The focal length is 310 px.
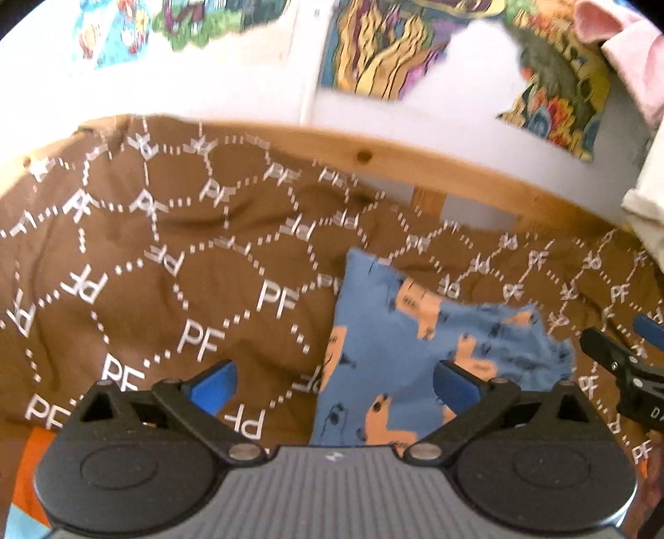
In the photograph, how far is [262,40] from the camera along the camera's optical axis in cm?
34.5

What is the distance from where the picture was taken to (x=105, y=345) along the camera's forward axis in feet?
0.55

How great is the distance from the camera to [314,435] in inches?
7.11

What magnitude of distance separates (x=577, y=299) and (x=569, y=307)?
25mm

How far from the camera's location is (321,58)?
36.3 centimetres

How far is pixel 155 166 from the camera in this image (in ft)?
0.82

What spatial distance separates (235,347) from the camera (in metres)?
0.22

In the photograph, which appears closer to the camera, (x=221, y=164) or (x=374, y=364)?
(x=374, y=364)

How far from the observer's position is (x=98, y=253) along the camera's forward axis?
18.2 centimetres

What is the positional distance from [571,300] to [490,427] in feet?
1.29

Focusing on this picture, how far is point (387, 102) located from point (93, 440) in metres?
0.49

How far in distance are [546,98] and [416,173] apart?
0.30m

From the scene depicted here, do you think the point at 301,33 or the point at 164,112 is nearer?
the point at 301,33

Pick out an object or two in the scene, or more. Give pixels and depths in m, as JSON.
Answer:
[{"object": "brown bedspread", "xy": [166, 265], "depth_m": 0.215}]

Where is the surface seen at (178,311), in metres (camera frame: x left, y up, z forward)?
(0.116, -0.018, 0.206)

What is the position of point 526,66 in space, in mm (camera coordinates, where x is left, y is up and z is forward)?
(-316, 368, 335)

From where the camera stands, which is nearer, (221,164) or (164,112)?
(221,164)

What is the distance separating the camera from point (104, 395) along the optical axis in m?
0.07
